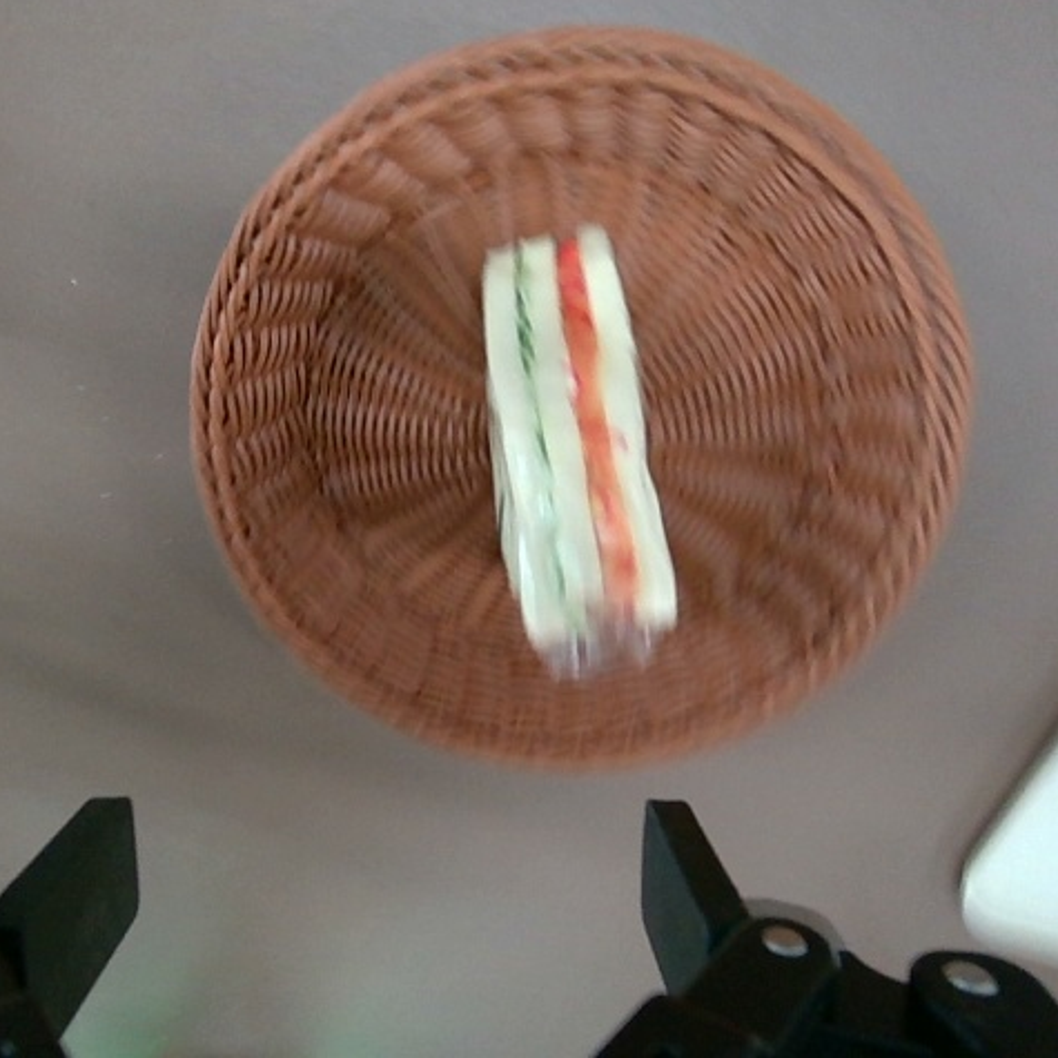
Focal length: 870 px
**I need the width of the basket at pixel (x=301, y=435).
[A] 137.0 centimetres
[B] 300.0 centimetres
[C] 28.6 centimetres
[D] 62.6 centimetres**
[C] 28.6 centimetres

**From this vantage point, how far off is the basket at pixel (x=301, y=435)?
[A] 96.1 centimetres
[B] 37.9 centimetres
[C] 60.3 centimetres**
[B] 37.9 centimetres

